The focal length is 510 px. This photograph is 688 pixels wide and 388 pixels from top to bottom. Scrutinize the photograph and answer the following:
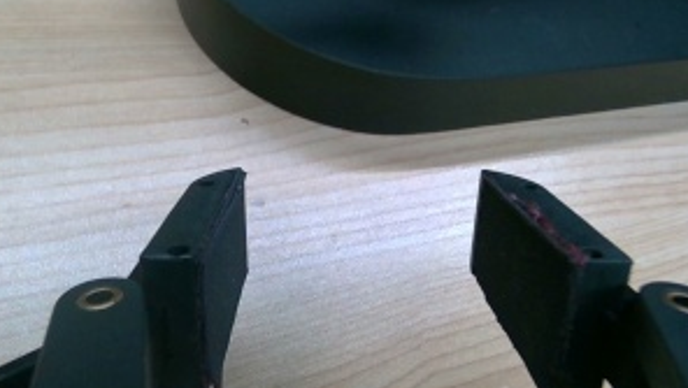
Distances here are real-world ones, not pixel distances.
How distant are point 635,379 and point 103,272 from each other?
12.0 cm

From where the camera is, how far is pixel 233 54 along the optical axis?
0.163 m

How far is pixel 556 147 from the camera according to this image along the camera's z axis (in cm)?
19.2

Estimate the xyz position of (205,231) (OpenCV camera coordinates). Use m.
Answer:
(-0.022, 0.006, 0.078)

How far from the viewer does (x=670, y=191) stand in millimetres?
194

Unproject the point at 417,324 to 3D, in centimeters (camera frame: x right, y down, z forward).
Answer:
(2.0, 3.7, 14.5)

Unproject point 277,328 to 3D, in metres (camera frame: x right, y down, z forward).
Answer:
(-0.018, 0.036, 0.135)

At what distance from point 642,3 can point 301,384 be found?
9.54 inches

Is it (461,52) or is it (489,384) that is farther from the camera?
(461,52)

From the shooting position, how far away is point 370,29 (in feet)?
0.646

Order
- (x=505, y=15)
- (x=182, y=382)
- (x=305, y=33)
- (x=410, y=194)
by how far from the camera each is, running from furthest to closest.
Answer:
(x=505, y=15), (x=305, y=33), (x=410, y=194), (x=182, y=382)

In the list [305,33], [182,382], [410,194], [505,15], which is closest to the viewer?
[182,382]

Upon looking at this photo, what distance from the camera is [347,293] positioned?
0.473 feet

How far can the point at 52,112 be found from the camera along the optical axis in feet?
0.493

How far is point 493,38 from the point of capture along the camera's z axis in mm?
211

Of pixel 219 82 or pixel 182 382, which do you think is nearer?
pixel 182 382

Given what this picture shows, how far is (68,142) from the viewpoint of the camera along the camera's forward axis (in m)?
0.147

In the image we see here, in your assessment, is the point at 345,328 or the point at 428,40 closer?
the point at 345,328

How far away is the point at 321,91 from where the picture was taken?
0.158 meters

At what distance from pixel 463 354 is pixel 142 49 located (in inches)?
5.61

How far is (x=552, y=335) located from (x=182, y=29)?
0.519ft

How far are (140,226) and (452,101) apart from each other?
0.103 m

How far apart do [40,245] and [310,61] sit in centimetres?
9.1
